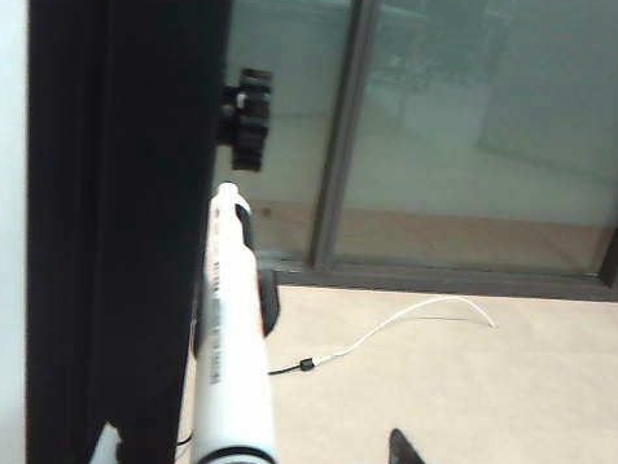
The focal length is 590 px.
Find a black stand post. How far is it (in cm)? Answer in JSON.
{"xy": [135, 197], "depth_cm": 11.5}
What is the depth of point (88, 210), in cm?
11.8
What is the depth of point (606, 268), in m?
1.94
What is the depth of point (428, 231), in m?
1.79
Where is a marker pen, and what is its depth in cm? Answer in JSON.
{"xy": [233, 341], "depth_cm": 12.4}
